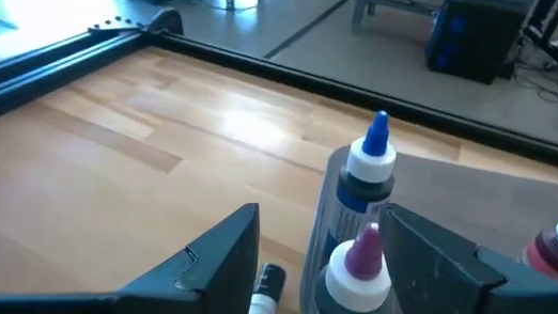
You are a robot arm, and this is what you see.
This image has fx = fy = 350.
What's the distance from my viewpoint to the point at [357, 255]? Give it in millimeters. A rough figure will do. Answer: About 138 mm.
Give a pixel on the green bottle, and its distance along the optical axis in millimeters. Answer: I don't see any green bottle in this image.
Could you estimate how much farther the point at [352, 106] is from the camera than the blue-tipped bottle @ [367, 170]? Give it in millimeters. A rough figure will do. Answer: Close to 230 mm.
